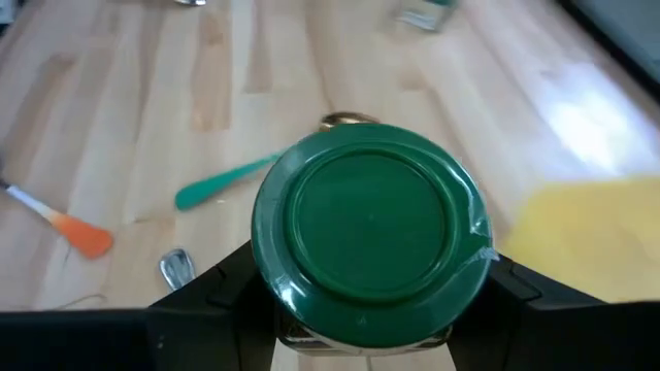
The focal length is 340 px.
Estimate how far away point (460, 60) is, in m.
0.393
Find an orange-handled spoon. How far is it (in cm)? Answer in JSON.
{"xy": [90, 238], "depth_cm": 25.9}
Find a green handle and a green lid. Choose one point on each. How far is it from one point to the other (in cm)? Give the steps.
Green handle: at (196, 192), depth: about 27.8 cm
Green lid: at (372, 228), depth: about 6.4 cm
Offset in the image plane: about 11.8 cm
Depth offset = 27.8 - 6.4 = 21.4 cm
Straight-line distance = sqrt(offset in the image plane^2 + depth offset^2) = sqrt(11.8^2 + 21.4^2) = 24.4 cm
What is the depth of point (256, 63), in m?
0.383
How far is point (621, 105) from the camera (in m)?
0.355
